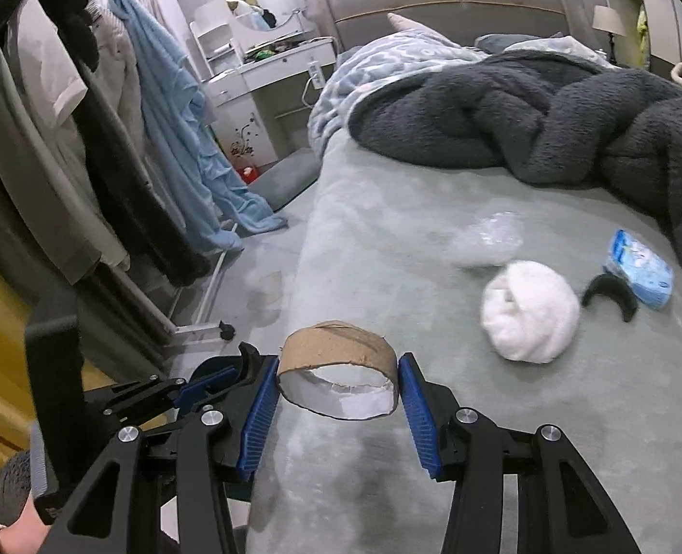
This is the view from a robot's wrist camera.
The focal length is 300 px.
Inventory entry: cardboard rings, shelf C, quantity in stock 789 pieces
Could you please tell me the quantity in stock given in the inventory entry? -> 789 pieces
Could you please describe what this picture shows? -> A black and blue gripper holds a cardboard ring over a bed in a bedroom, with a rolled cloth and small items on the sheet and clothes hanging on a rack to the left.
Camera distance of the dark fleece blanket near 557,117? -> 9.2 inches
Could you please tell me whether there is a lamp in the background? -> Yes, there is.
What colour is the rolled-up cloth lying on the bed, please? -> The rolled-up cloth is white.
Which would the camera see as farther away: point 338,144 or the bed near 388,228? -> point 338,144
